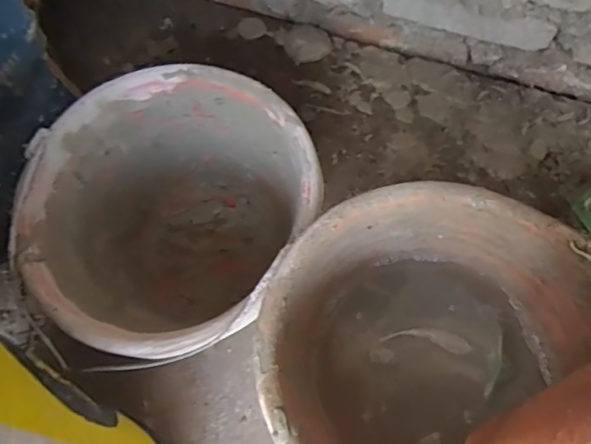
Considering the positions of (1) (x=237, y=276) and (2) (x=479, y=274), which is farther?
(1) (x=237, y=276)

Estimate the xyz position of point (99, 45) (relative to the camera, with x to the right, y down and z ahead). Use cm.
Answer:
(-23.1, -21.0, 66.7)

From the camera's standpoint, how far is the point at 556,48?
22.51 inches

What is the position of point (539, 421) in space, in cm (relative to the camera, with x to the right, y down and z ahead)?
(8.9, 7.2, 18.2)

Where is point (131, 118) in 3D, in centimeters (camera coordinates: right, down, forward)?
(-14.7, -9.4, 50.4)

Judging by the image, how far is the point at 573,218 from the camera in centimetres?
57.5

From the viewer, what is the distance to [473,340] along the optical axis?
0.460m

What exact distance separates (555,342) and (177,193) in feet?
1.370

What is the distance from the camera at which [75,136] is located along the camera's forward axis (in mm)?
478

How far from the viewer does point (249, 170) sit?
1.835 ft

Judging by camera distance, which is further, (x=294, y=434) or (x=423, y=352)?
(x=423, y=352)

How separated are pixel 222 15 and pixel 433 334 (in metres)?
0.473

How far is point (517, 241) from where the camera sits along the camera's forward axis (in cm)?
40.5

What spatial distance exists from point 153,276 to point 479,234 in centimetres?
32.3

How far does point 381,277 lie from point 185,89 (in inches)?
9.68

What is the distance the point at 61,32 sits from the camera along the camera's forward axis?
2.209ft

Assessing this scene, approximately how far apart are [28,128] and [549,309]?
20.59 inches

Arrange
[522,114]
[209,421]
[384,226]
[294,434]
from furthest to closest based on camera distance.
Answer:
[522,114]
[209,421]
[384,226]
[294,434]

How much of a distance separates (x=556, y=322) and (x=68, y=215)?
43.0cm

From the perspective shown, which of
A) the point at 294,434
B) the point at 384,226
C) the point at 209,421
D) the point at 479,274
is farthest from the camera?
the point at 209,421

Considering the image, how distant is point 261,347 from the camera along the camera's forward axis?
36.1 cm

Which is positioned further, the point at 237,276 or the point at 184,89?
the point at 237,276

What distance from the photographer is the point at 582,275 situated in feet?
1.232
